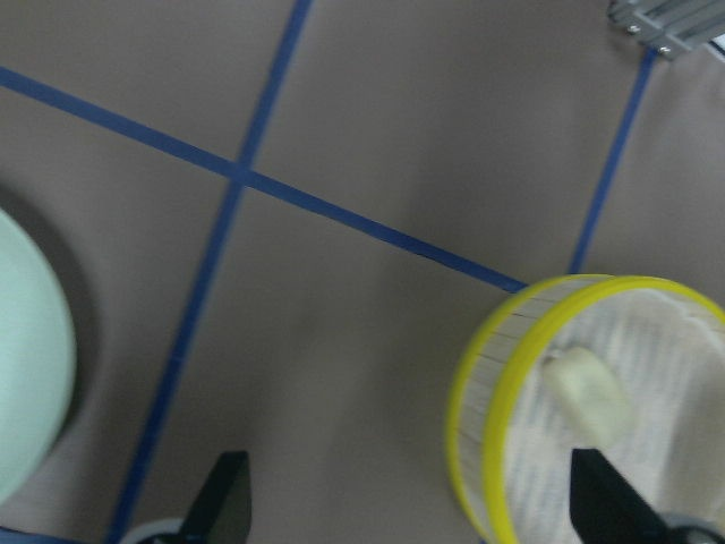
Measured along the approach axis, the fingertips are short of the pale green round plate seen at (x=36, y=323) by 0.125 m.
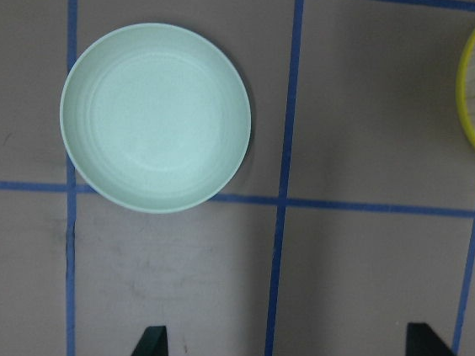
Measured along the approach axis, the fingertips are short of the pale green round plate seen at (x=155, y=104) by 0.288 m.
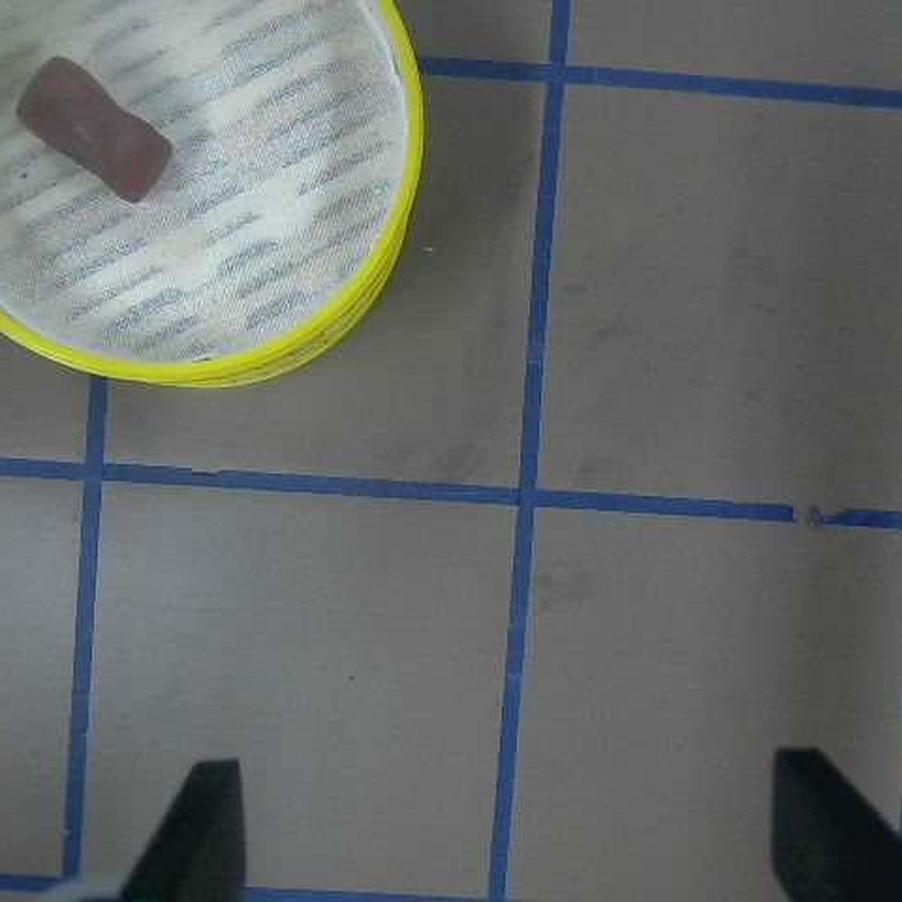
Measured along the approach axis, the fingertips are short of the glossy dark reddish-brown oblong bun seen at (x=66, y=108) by 0.221 m.
